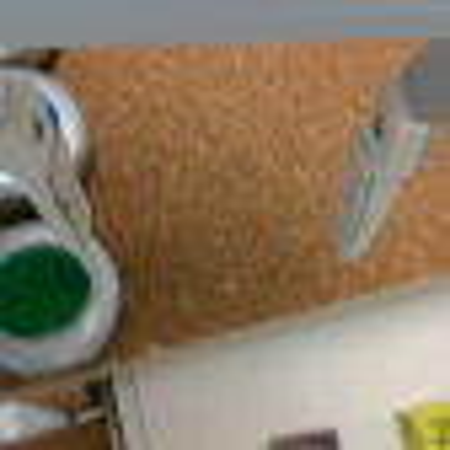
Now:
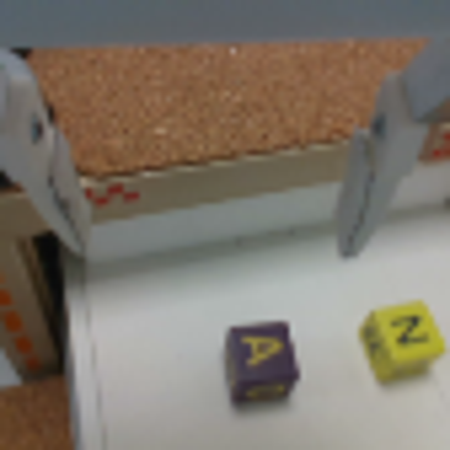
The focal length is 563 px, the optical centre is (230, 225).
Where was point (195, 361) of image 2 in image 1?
out of view
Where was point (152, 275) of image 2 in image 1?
[199, 369]
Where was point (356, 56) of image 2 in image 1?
[424, 173]
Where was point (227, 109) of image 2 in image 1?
[297, 254]
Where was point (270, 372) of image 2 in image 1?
out of view
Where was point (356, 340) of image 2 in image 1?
[393, 430]
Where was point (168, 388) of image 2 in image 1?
out of view
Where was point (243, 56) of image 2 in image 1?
[309, 178]
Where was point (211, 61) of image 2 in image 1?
[277, 188]
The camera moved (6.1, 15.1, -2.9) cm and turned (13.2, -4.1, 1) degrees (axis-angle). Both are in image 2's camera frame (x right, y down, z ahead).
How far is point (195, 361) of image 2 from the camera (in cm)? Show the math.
In image 1: out of view, so can't triangulate
Depth ≈ 35.4 cm
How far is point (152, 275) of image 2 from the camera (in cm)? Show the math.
In image 1: (199, 369)
Lens distortion: small
Without the rotation = (199, 369) rotated by (-13.2, 4.1, -1) degrees = (242, 519)
Parallax in y = 519 - 275 = 244 px
Pixels from centre = 519 - 225 = 294 px
Depth = (focal length · move down - pixels from centre · move ahead) / parallax = (563 · 15.1 - 294 · (-2.9)) / 244 = (8501.3 - (-852.6)) / 244 = 9353.9 / 244 = 38.3 cm
